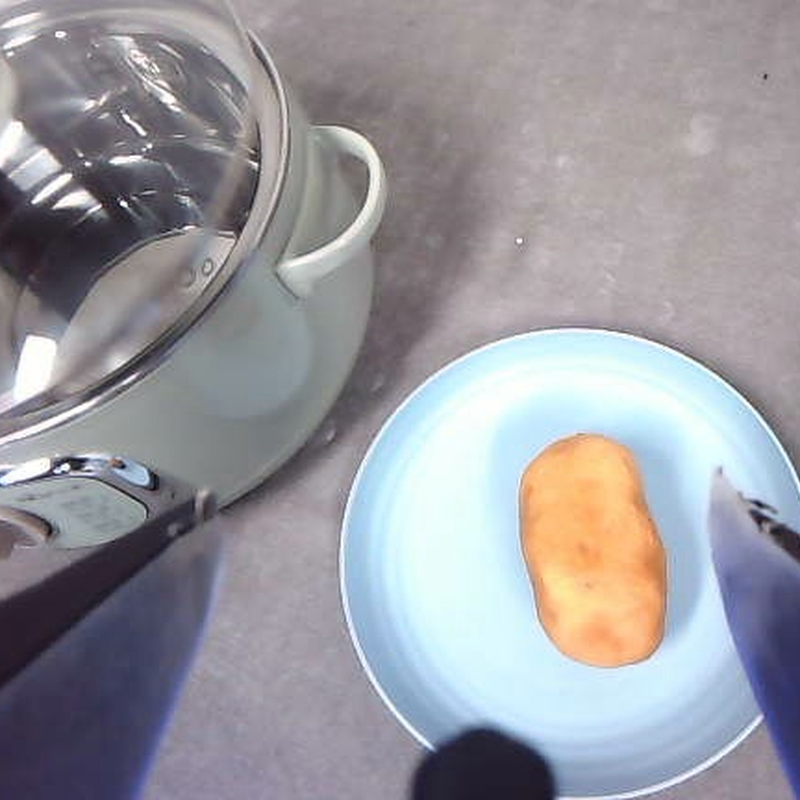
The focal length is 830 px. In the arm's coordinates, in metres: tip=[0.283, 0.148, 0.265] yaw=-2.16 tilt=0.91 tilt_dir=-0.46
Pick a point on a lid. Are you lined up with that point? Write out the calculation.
Lid: pixel (69, 171)
Going straight down, the gripper lands at: (557, 716)
Gap right in the image ≈ -0.239 m
Gap up in the image ≈ 0.257 m
Image right, in the arm's axes = (cos(yaw), sin(yaw)) = (cos(-2.16), sin(-2.16)) = (-0.556, -0.831)
Image up, in the arm's axes = (-sin(yaw), cos(yaw)) = (0.831, -0.556)
Move = gap right × image right + gap up × image up = -0.239 × (-0.556, -0.831) + 0.257 × (0.831, -0.556) = (0.346, 0.056) m
Target = tip + move = (0.283, 0.148) + (0.346, 0.056) = (0.629, 0.204) m
Distance to move = √(0.346² + 0.056²) = 0.351 m
Lined up (within 0.02 m)? 0.351 ≥ 0.02, so no
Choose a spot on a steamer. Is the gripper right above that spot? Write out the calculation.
Steamer: pixel (310, 321)
Going straight down, the gripper lands at: (557, 716)
Gap right in the image ≈ -0.095 m
Gap up in the image ≈ 0.147 m
Image right, in the arm's axes = (cos(yaw), sin(yaw)) = (cos(-2.16), sin(-2.16)) = (-0.556, -0.831)
Image up, in the arm's axes = (-sin(yaw), cos(yaw)) = (0.831, -0.556)
Move = gap right × image right + gap up × image up = -0.095 × (-0.556, -0.831) + 0.147 × (0.831, -0.556) = (0.175, -0.003) m
Target = tip + move = (0.283, 0.148) + (0.175, -0.003) = (0.458, 0.145) m
Distance to move = √(0.175² + (-0.003)²) = 0.175 m
Lined up (within 0.02 m)? 0.175 ≥ 0.02, so no
